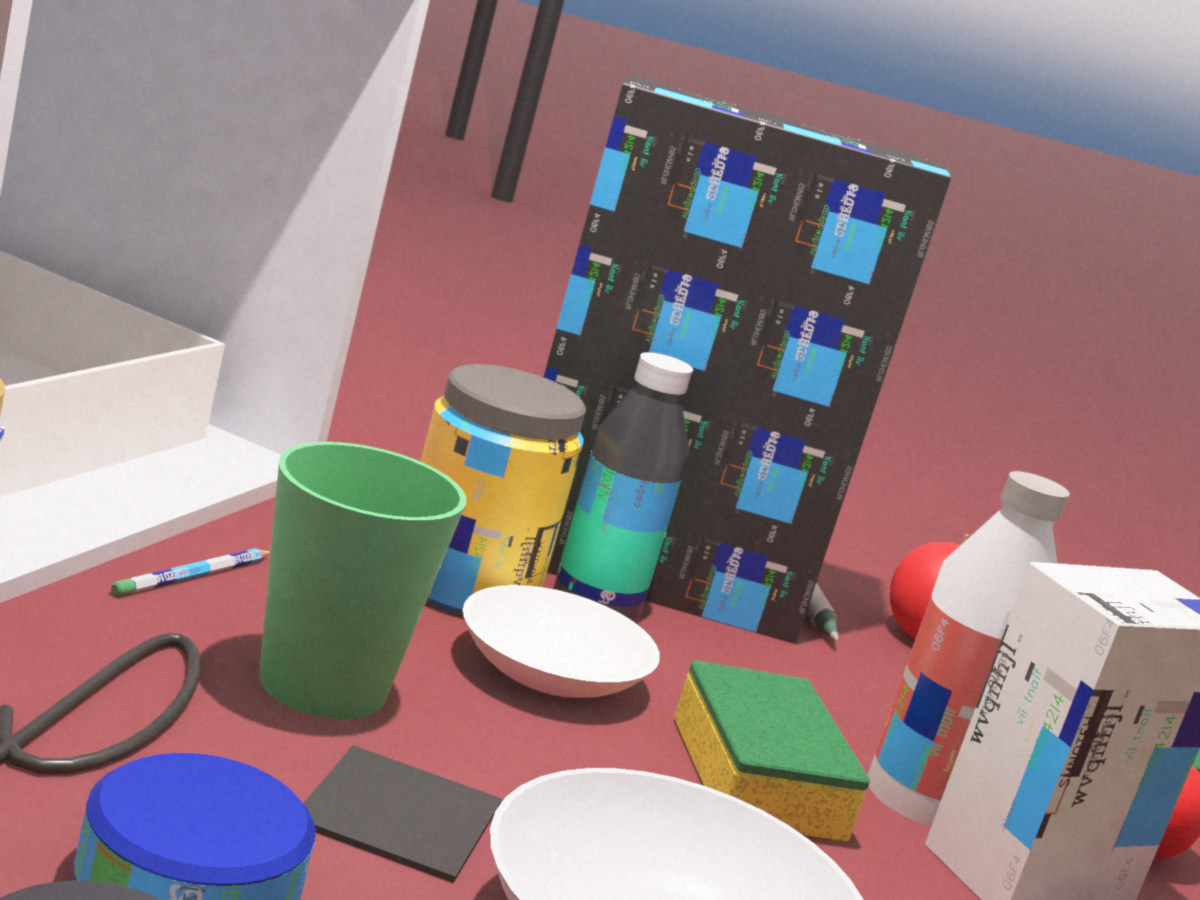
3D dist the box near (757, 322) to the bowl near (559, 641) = 21.4 cm
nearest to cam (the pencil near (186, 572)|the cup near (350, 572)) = the cup
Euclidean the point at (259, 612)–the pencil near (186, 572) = 4.5 cm
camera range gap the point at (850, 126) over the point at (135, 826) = 362.3 cm
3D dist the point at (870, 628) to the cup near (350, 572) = 43.8 cm
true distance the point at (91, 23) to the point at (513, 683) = 50.2 cm
